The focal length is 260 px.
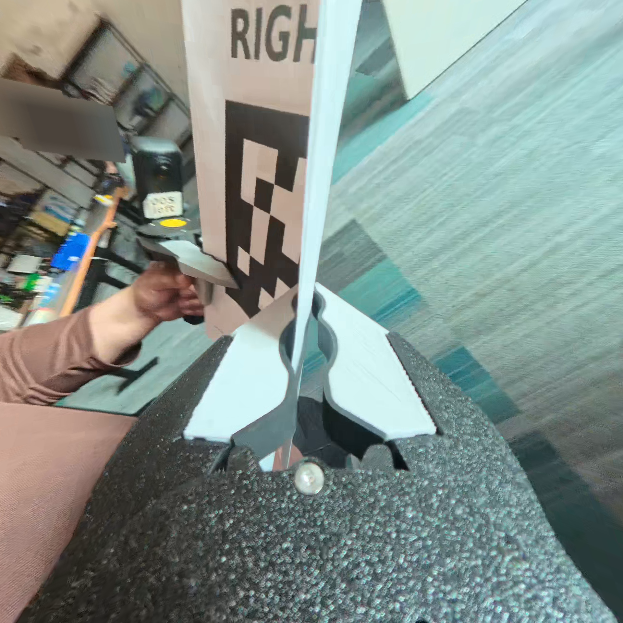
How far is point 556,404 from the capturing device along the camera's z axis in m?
0.861

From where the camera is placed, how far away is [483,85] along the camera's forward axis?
5.343 feet

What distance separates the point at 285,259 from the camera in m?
0.170

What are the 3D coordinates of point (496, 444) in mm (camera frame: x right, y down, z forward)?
(44, 31, 62)

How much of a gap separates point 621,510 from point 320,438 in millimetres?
891

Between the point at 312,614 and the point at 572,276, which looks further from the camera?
the point at 572,276

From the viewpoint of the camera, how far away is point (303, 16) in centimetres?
10.4

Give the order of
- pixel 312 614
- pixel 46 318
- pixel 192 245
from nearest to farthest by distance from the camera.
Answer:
pixel 312 614 → pixel 192 245 → pixel 46 318

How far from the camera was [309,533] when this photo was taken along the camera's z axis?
0.044m

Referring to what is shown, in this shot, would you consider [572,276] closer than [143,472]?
No

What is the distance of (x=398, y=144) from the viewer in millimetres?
1824

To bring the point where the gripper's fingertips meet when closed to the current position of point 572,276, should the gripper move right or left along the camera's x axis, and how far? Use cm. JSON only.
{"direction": "right", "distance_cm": 98.4}

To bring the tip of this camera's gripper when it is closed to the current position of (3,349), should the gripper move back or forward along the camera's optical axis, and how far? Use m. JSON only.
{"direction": "forward", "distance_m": 0.184}

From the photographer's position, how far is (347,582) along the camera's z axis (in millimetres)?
40

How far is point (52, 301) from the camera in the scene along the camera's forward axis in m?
2.126

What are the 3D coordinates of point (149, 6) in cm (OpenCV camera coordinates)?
(-262.4, -494.0, 424.0)

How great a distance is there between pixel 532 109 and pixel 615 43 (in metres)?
0.416

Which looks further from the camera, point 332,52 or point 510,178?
point 510,178

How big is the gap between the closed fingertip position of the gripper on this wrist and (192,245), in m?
0.173

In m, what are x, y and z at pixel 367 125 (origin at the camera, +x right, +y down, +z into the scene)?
(0.453, -1.511, 2.127)

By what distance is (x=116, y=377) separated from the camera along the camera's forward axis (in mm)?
2629

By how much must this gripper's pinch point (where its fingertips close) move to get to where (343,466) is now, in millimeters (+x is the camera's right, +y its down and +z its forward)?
(65, 327, 375)

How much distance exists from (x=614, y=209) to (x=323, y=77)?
1.519 m

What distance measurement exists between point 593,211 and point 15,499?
1.666 metres

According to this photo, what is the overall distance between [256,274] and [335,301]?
4.20 inches

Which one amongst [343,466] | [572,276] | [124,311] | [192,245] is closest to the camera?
[192,245]

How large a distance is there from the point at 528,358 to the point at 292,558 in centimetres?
121.4
